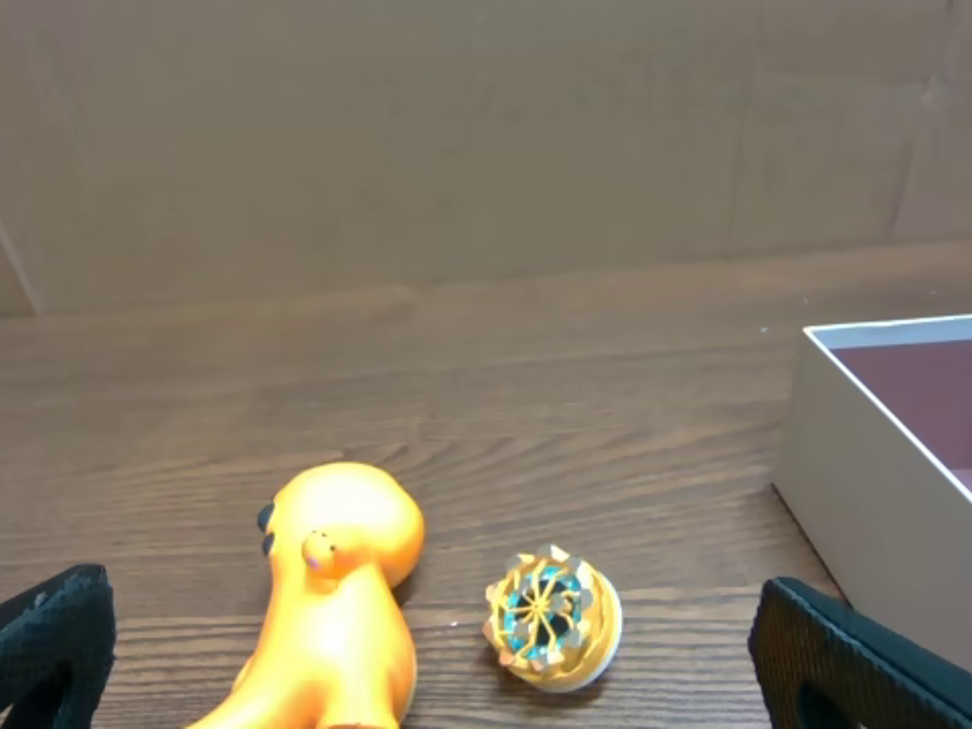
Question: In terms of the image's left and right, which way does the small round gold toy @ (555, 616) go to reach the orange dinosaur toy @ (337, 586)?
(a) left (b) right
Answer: (a) left

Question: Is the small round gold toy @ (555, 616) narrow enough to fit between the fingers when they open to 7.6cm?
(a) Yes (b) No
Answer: (a) Yes

